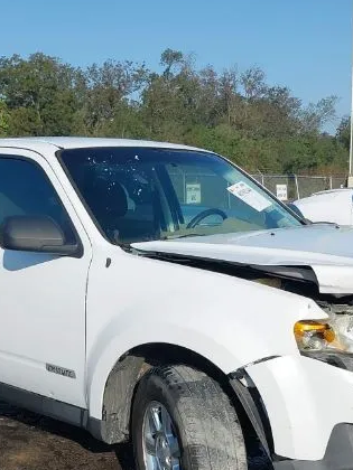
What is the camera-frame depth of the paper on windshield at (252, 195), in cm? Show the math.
Edge pixels: (232, 184), (268, 208)
Real span parallel to the image plane ≈ 27.2 cm
Span in the image = √((268 - 232)² + (208 - 184)²) = 43 px
Focal length ≈ 810 px
Distance from the camera = focal length × real span / span in the image = 810 × 27.2 / 43 = 512.4 cm
